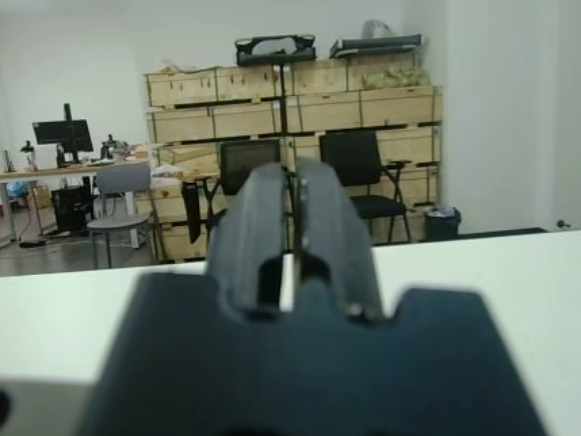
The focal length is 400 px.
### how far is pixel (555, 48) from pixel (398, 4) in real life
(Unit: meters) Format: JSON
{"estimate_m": 1.08}

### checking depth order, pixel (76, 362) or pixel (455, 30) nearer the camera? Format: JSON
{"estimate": "pixel (76, 362)"}

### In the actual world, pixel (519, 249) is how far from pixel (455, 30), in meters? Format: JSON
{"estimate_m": 2.22}

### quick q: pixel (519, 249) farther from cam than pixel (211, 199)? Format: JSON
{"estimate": false}

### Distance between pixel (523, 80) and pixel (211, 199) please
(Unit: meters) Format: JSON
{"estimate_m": 2.05}

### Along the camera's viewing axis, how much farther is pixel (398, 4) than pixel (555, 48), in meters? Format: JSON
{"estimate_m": 0.52}

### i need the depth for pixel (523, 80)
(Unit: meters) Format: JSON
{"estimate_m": 2.40}

